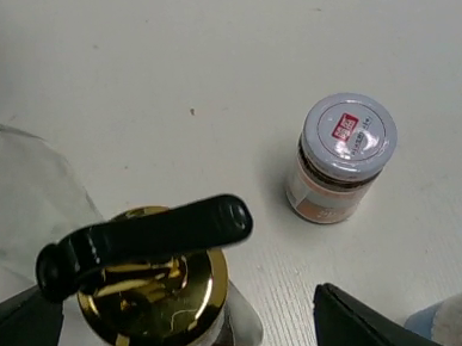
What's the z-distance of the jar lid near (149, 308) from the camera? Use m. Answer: 0.111 metres
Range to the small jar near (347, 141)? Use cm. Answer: 30.5 centimetres
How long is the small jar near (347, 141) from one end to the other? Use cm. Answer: 10.2 centimetres
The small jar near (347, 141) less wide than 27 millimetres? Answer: no
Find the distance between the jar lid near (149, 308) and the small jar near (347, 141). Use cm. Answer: 23.5 centimetres
